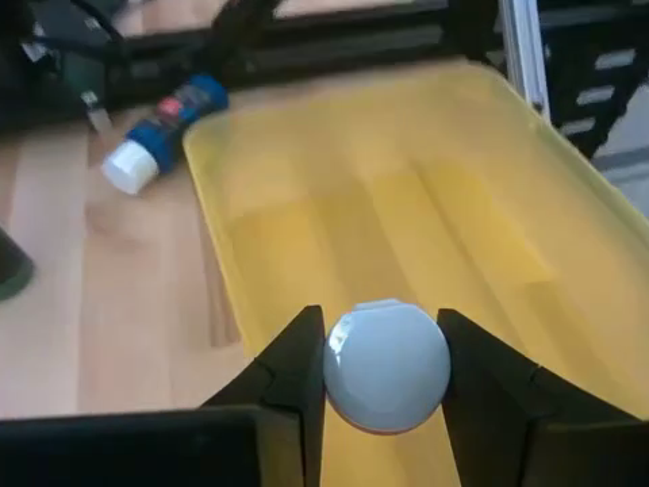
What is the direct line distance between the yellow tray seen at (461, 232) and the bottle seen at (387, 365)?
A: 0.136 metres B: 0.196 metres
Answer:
B
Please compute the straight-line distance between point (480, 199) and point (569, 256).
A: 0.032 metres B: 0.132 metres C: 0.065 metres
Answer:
C
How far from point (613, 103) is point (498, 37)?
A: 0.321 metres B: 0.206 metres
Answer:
B
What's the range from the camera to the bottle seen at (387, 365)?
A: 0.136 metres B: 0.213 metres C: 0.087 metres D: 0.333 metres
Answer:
C
